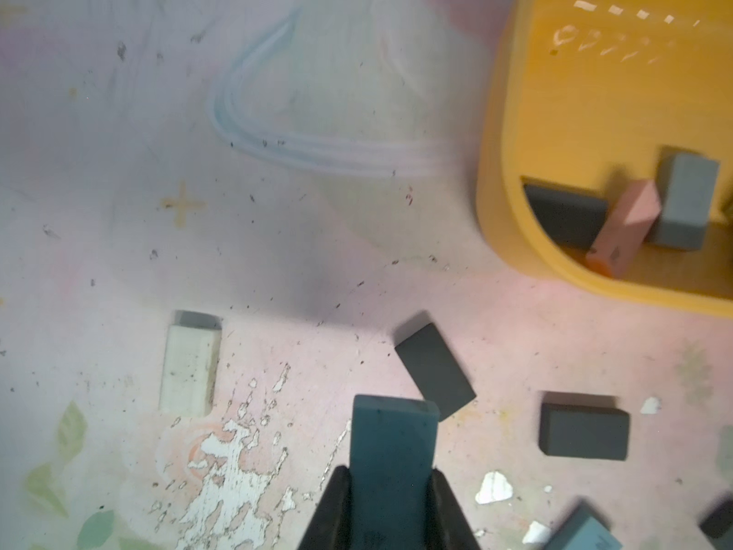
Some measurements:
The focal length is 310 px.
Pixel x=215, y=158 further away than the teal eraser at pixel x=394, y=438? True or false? true
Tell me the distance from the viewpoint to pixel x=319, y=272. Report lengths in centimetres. Its depth is about 17.4 centimetres.
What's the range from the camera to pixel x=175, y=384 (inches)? 6.5 inches, roughly.
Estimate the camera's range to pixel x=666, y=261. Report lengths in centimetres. The camera is 16.1 centimetres from pixel x=666, y=261.
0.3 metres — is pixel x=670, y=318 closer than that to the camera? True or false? true
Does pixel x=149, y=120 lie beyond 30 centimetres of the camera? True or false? false
